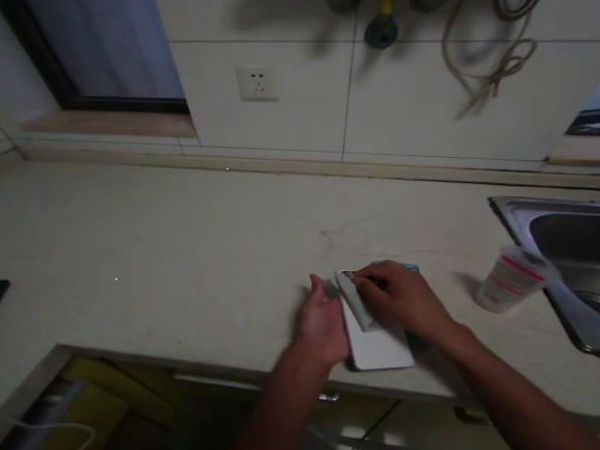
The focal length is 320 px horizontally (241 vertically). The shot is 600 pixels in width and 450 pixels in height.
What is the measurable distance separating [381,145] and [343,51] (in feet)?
0.883

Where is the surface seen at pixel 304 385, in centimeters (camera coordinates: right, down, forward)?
(0.5, 22.7, 37.0)

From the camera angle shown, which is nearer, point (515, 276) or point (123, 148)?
point (515, 276)

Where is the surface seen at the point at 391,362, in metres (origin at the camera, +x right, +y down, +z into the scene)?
(0.107, 0.211, 0.398)

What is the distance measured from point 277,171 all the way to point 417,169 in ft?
1.151

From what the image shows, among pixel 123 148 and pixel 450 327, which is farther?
pixel 123 148

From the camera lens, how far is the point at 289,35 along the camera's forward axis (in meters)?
0.563

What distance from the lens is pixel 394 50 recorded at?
0.559m

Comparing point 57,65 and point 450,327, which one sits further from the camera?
point 57,65

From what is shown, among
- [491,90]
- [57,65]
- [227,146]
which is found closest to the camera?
[491,90]

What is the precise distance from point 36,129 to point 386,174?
3.134ft

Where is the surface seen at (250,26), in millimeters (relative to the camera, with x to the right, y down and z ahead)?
(-91, -487, 556)

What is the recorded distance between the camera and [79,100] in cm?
86.7

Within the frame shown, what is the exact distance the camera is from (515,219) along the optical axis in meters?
0.670

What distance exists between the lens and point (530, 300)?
0.492 m

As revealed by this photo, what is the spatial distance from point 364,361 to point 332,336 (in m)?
0.049

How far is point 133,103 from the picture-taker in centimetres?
83.6

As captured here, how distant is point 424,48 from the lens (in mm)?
550

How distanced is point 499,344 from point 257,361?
1.027ft

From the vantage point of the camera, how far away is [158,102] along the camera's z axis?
2.718ft

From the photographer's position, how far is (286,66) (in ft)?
2.017

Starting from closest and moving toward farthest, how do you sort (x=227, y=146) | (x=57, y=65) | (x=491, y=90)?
(x=491, y=90) → (x=227, y=146) → (x=57, y=65)

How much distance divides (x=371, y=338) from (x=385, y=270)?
0.359 ft
